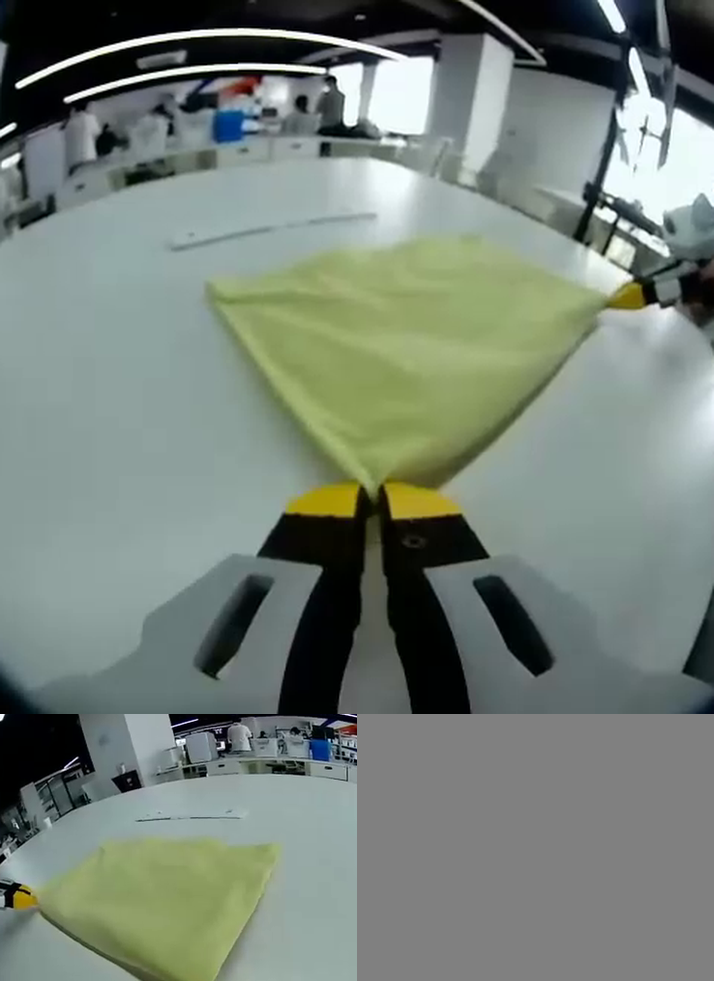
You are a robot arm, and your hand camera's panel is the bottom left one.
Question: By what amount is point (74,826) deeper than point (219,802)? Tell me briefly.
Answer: Depth difference is 0.391 metres.

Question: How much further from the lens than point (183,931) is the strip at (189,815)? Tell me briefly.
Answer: 0.326 metres.

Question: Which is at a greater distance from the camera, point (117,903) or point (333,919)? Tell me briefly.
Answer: Point (117,903), I'd say.

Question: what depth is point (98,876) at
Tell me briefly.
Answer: Depth: 0.301 metres.

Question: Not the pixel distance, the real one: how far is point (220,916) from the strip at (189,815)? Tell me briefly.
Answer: approx 0.349 metres

